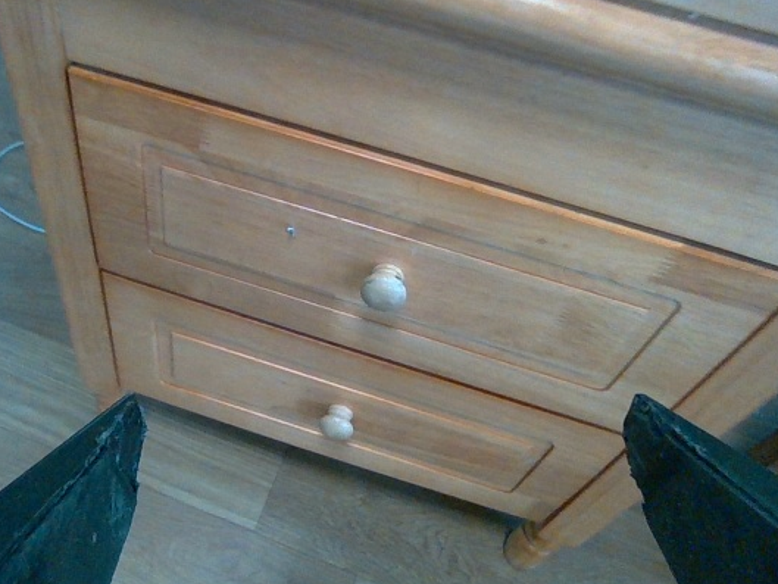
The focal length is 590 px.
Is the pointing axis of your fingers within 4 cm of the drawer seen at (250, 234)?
No.

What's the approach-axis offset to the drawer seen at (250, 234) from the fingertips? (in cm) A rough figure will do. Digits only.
23

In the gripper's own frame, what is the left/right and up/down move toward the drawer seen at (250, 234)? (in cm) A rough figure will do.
5 to the left; 8 down

